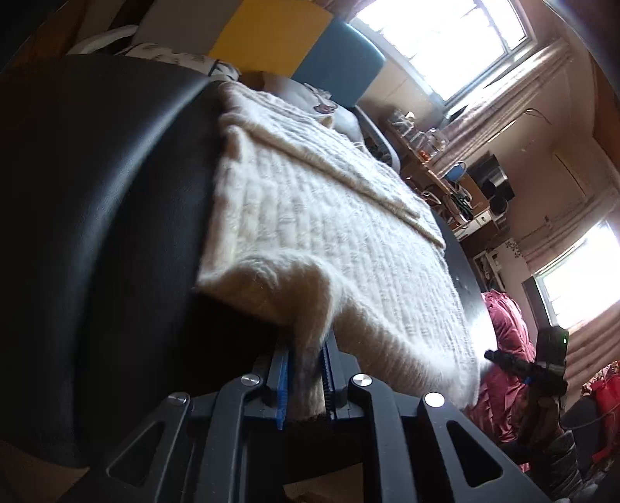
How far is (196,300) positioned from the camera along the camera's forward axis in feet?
0.415

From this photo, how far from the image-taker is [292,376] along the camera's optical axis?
0.101 metres

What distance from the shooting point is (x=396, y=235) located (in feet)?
1.066

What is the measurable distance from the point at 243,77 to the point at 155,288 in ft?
3.403

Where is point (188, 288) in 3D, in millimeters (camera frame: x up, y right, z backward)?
(-11, -68, -127)

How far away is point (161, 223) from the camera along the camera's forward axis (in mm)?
136

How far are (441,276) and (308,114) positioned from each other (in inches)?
15.05

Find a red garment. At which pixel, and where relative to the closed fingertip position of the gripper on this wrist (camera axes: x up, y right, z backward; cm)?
[503,325], offset (-20.8, 85.9, -61.5)

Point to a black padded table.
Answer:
(97, 194)

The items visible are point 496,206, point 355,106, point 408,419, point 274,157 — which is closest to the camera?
point 408,419

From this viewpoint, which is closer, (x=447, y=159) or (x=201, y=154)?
(x=201, y=154)

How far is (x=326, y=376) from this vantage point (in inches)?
3.32

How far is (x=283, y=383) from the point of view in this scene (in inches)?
3.22

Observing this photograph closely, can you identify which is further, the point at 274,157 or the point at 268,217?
the point at 274,157

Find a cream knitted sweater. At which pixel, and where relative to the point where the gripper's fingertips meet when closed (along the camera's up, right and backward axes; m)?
(310, 217), offset (0.081, 0.004, -0.078)

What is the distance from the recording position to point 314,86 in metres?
0.845

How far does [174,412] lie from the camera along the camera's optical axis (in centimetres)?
5.9

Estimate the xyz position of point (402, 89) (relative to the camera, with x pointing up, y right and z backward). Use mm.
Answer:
(1200, 642, -1148)

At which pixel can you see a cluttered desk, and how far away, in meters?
[479, 221], 1.863 meters

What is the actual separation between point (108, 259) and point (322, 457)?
0.644 ft

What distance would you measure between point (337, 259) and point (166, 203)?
145mm
